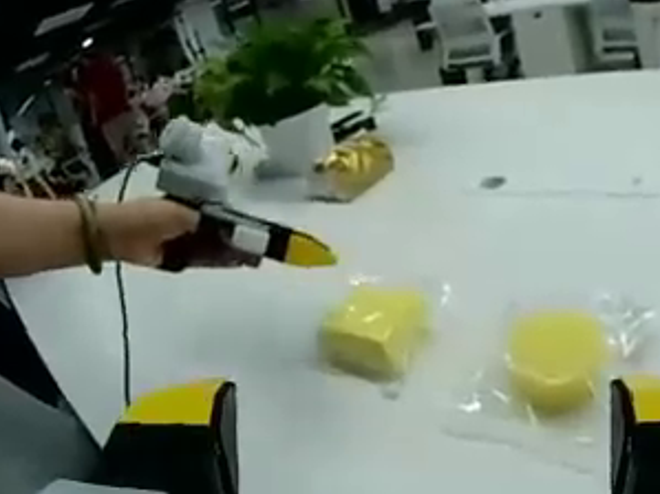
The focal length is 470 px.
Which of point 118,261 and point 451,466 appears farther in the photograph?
point 118,261

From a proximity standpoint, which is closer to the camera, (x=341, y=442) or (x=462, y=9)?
(x=341, y=442)

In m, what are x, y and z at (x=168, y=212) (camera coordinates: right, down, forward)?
(-0.148, -0.027, 0.410)

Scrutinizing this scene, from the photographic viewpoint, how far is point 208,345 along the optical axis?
54.9cm

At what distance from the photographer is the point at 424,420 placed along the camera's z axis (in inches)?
13.77

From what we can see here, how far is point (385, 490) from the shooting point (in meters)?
0.307

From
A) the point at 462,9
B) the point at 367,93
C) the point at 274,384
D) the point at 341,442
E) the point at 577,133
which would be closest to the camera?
the point at 341,442

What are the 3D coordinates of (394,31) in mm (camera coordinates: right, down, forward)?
(669, -2433, 4854)

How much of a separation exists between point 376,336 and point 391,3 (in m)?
5.582

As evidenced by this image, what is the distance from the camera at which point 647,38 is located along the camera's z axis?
6.938 feet

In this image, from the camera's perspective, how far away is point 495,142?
2.578 ft

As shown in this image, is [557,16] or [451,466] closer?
[451,466]

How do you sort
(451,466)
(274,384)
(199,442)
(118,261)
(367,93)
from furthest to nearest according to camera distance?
1. (367,93)
2. (274,384)
3. (118,261)
4. (451,466)
5. (199,442)

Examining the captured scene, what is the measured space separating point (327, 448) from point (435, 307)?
0.185 m

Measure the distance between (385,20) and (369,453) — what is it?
553.4 cm

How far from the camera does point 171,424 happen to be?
0.095 metres

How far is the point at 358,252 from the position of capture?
61.6 cm

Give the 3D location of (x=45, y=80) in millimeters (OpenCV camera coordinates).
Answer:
(-3659, -1851, 4767)

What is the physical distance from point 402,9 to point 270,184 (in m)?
4.965

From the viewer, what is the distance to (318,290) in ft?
1.882

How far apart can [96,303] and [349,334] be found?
1.875ft

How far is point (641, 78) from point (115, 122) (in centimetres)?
524.8

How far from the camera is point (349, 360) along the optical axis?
42.9 centimetres
